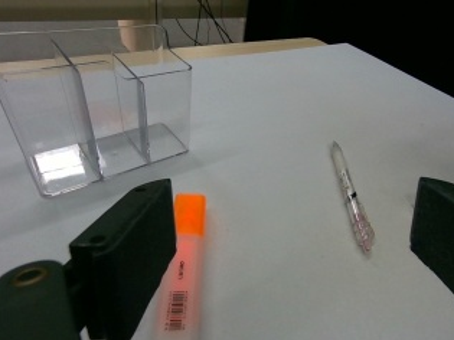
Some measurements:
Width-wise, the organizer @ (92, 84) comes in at 13.2 cm.
